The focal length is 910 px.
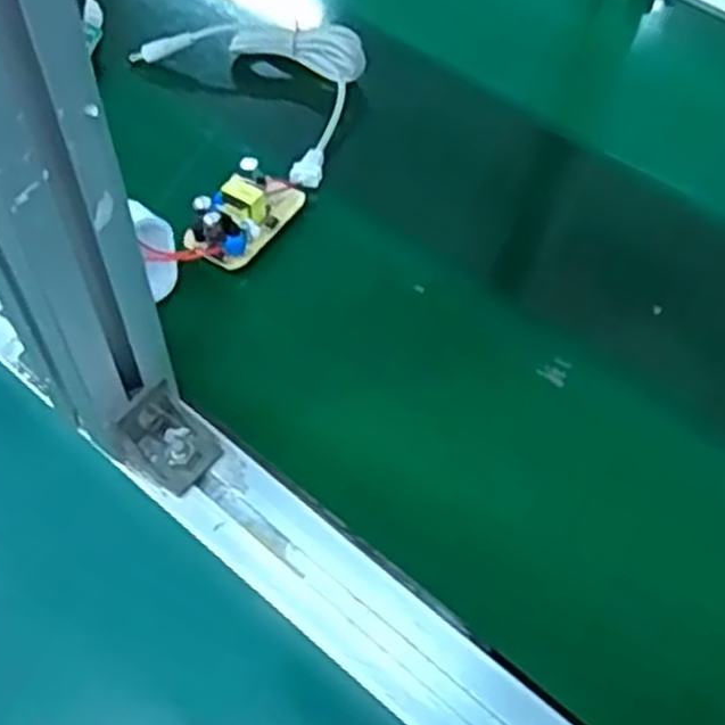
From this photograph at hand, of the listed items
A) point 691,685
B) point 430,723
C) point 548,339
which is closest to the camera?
point 430,723

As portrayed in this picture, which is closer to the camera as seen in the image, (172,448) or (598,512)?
(172,448)

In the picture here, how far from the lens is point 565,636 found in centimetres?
50.9

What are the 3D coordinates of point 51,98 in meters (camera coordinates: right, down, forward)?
(-0.082, -0.070, 0.238)

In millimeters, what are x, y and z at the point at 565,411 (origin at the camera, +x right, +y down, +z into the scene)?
(116, 28, 531)

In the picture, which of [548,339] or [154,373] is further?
[548,339]

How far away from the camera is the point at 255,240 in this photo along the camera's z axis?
1.467 feet

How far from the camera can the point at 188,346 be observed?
45.0 cm

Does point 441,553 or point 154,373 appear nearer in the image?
point 154,373

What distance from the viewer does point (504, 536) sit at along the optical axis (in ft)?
1.73

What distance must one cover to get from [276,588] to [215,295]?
0.512 ft

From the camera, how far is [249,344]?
0.47m

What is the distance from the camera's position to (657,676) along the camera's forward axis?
0.49 m

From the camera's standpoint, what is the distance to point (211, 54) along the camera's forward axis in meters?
0.53

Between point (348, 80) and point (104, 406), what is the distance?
24.9 cm

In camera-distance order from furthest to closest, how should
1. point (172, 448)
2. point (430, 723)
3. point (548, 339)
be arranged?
point (548, 339)
point (172, 448)
point (430, 723)

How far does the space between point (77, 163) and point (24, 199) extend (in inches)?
0.77

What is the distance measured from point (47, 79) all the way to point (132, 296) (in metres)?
0.10

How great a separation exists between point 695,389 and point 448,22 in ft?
1.06

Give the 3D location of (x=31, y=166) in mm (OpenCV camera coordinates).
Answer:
(-91, -54, 245)

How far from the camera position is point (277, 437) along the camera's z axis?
0.49 meters

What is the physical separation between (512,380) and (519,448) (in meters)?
0.04

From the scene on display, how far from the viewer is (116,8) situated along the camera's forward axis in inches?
21.17
